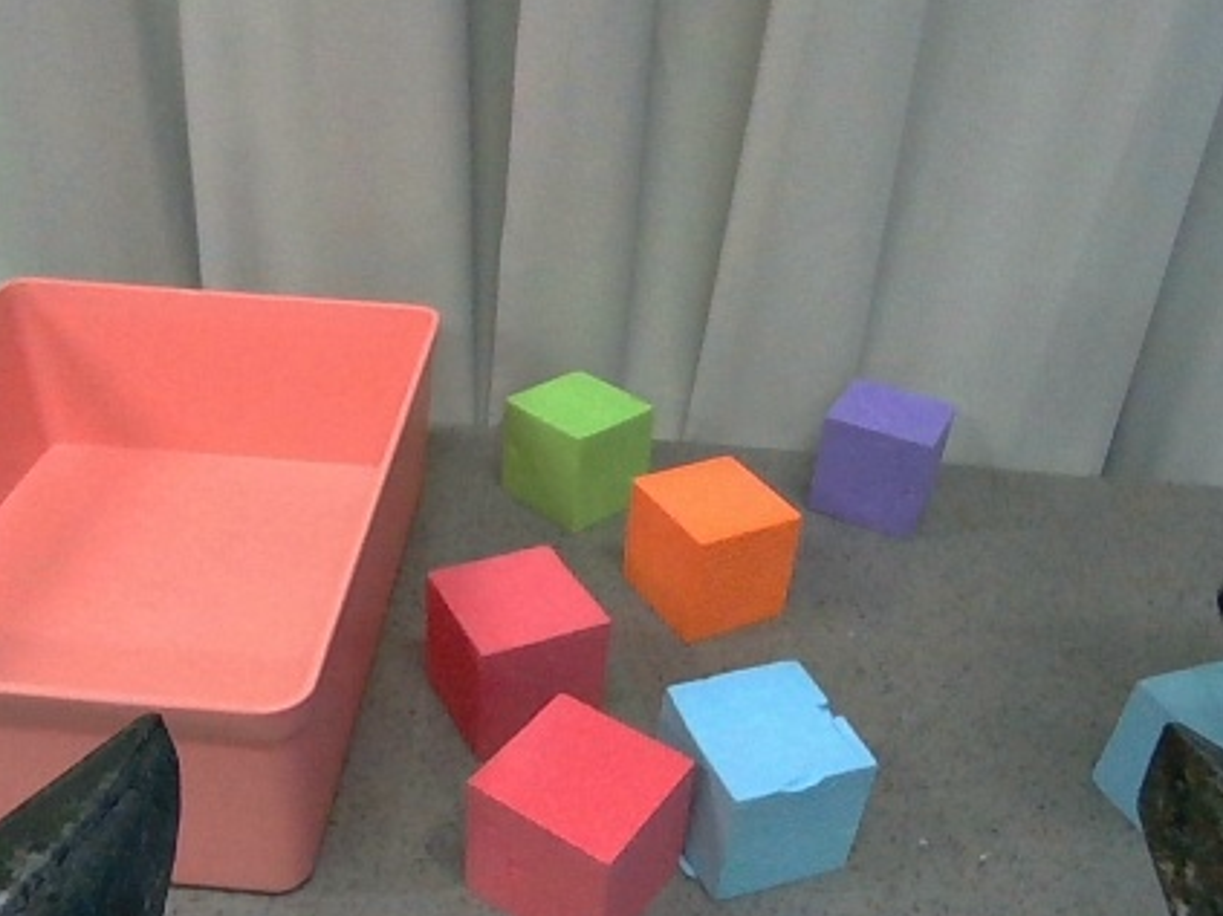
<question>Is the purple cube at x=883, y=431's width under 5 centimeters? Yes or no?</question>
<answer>no</answer>
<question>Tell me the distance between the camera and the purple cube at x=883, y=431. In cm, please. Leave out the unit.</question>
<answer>62.9</answer>
